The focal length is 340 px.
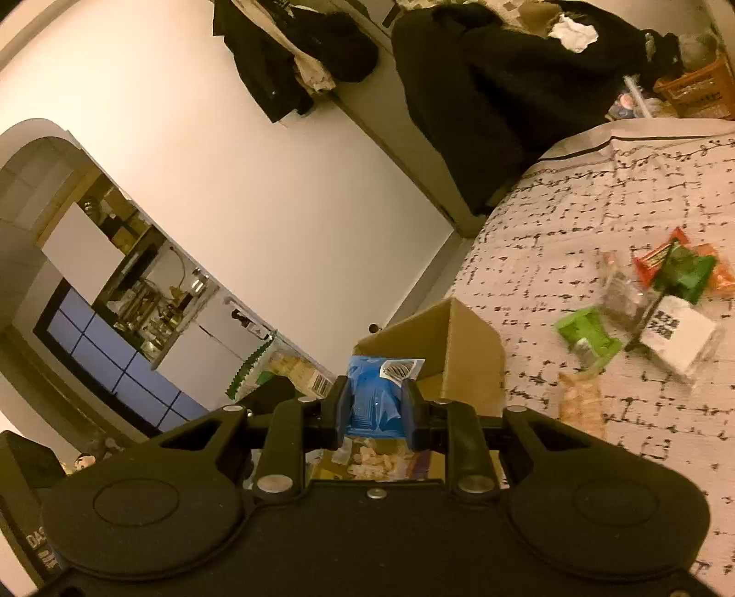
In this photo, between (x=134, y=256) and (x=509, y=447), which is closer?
(x=509, y=447)

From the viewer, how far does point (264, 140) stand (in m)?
1.27

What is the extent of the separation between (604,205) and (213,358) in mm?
2528

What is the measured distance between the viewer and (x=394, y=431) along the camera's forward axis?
124 millimetres

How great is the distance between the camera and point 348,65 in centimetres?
102.4

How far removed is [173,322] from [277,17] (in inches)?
90.36

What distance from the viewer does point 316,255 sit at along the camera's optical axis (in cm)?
139.3

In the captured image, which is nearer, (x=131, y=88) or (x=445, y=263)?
(x=131, y=88)

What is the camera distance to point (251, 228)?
126.9 centimetres

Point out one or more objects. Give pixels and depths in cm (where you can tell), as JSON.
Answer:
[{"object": "green wrapper", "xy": [586, 331], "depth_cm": 26.9}, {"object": "bed", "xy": [597, 193], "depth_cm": 37.1}, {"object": "white packet", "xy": [679, 332]}, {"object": "glossy blue packet", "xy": [375, 394], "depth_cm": 13.4}, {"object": "tan snack bag", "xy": [581, 404], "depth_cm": 22.6}]

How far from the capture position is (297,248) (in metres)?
1.36

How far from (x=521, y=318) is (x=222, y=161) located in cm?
128.3

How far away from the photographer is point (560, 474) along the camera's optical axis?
2.11 inches

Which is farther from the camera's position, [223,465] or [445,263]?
[445,263]

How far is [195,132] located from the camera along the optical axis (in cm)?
113.0

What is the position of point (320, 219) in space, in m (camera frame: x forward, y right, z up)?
(1.393, -0.236, 0.350)

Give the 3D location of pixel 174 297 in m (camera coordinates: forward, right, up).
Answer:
(2.539, -1.705, 0.044)

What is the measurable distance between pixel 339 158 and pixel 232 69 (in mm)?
673
